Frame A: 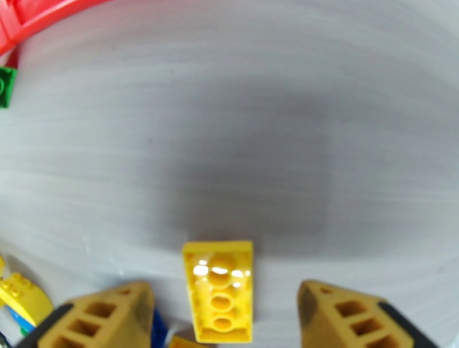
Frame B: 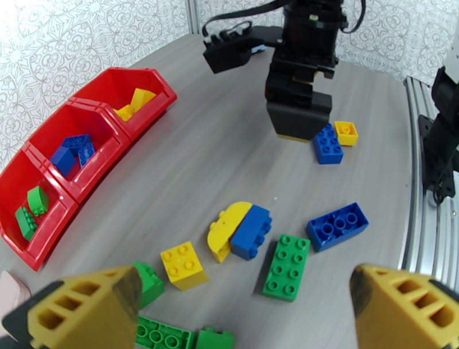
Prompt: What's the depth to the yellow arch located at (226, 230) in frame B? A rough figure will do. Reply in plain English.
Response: I'd estimate 0.23 m.

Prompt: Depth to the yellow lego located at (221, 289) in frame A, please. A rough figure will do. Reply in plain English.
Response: Around 0.10 m.

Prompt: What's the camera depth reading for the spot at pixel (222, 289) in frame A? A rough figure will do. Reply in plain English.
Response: Maybe 0.10 m.

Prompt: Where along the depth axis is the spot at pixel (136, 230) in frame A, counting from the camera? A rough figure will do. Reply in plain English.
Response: I'd say 0.12 m.

